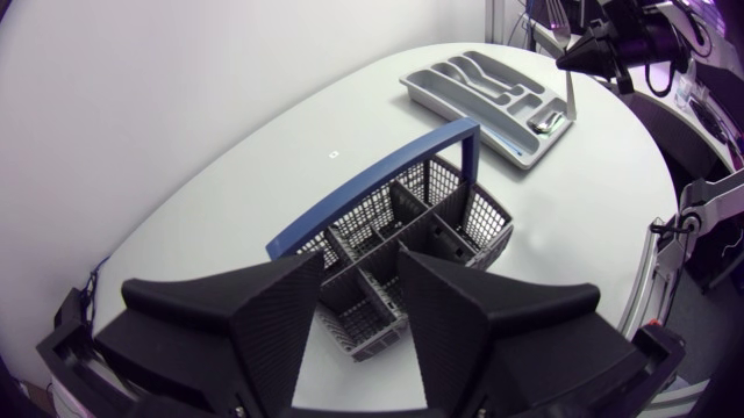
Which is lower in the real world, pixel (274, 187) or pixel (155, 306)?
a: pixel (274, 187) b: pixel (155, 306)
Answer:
a: pixel (274, 187)
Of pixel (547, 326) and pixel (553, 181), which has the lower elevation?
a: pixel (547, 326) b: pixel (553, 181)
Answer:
b: pixel (553, 181)
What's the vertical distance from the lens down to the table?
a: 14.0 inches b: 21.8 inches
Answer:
a: 14.0 inches
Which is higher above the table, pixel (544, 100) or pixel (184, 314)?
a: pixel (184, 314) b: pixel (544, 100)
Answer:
a: pixel (184, 314)
